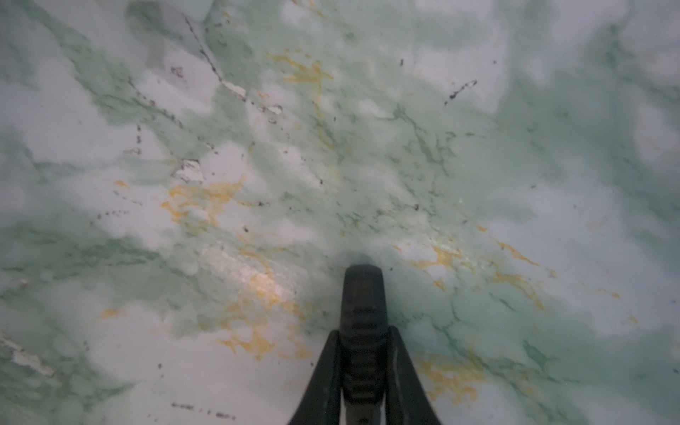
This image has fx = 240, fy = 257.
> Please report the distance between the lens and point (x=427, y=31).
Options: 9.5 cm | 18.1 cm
9.5 cm
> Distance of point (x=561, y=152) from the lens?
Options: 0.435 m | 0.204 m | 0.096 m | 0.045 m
0.096 m
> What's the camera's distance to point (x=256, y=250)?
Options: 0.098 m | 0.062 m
0.098 m
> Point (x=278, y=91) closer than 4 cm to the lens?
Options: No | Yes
No
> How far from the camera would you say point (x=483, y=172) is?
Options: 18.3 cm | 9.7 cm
9.7 cm
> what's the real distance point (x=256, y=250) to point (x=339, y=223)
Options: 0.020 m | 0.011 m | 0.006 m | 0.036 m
0.036 m
